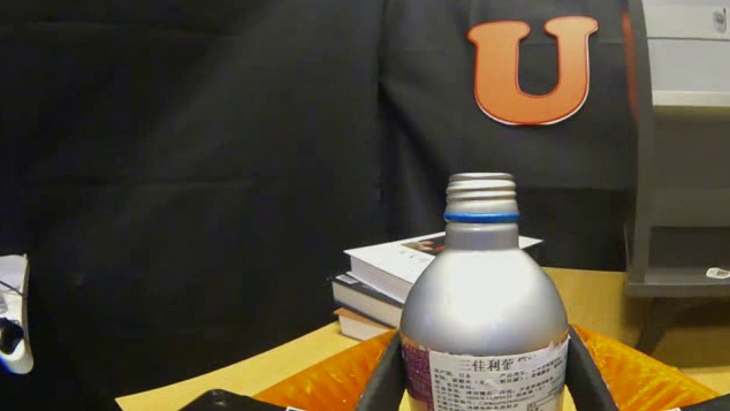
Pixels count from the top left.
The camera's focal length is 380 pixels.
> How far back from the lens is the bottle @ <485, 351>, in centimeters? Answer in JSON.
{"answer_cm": 9.4}
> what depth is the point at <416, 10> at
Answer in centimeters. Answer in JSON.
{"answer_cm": 82.6}
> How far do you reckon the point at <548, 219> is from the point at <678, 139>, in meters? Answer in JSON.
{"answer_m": 0.344}
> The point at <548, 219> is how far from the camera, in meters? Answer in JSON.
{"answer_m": 0.680}
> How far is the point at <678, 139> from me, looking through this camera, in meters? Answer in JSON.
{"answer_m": 0.372}
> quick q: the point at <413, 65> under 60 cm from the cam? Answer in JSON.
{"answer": false}
